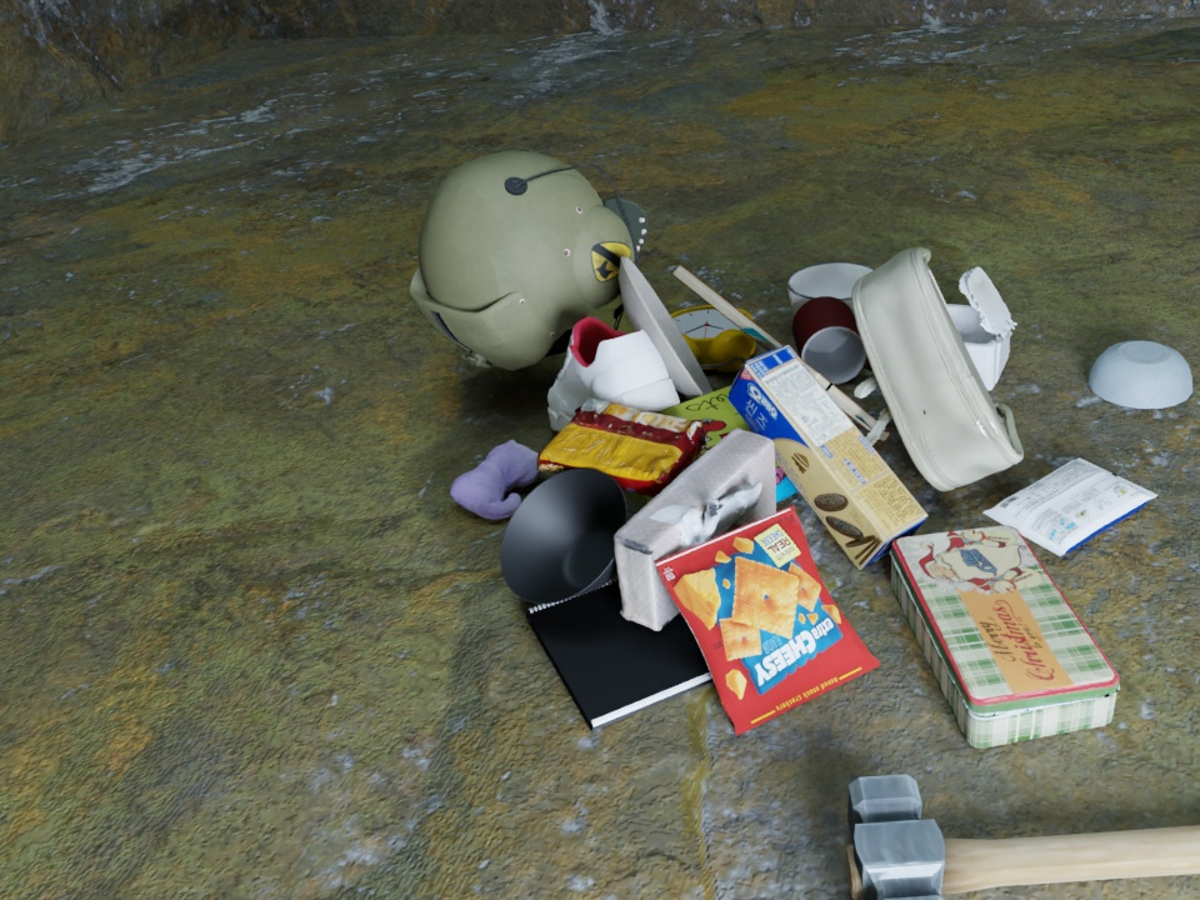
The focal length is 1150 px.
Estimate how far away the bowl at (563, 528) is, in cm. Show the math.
Edges: (563, 470), (563, 600)
Actual size ~ 11.0 cm
Apparent size = 600 - 470 = 130 px
Distance from the camera = focal length * actual size / apparent size = 1150 * 11.0 / 130 = 97.3 cm
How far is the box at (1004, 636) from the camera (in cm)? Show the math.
Edges: (955, 530), (1054, 735)
Actual size ~ 17.7 cm
Apparent size = sqrt((1054 - 955)**2 + (735 - 530)**2) = 228 px
Distance from the camera = focal length * actual size / apparent size = 1150 * 17.7 / 228 = 89.3 cm
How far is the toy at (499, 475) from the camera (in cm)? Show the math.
Edges: (518, 443), (473, 513)
Actual size ~ 8.3 cm
Apparent size = sqrt((518 - 473)**2 + (513 - 443)**2) = 83 px
Distance from the camera = focal length * actual size / apparent size = 1150 * 8.3 / 83 = 115.0 cm
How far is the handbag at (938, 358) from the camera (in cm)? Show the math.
Edges: (877, 267), (983, 478)
Actual size ~ 22.8 cm
Apparent size = sqrt((983 - 877)**2 + (478 - 267)**2) = 236 px
Distance from the camera = focal length * actual size / apparent size = 1150 * 22.8 / 236 = 111.1 cm
